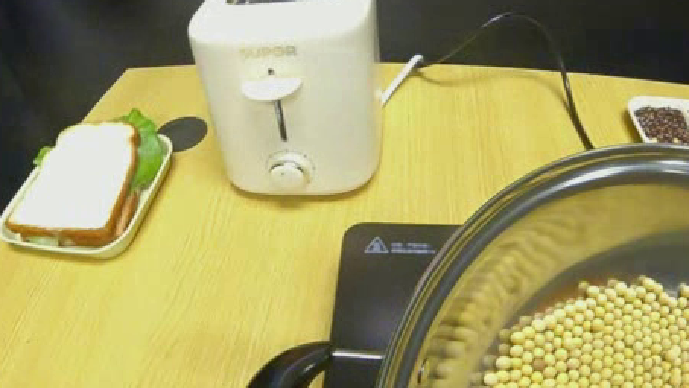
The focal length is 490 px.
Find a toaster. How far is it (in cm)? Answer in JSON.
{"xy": [285, 22], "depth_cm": 28.1}
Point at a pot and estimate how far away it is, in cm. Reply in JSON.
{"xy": [669, 212], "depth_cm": 19.8}
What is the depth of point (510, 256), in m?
0.191
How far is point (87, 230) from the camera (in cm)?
31.6
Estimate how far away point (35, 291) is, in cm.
31.7
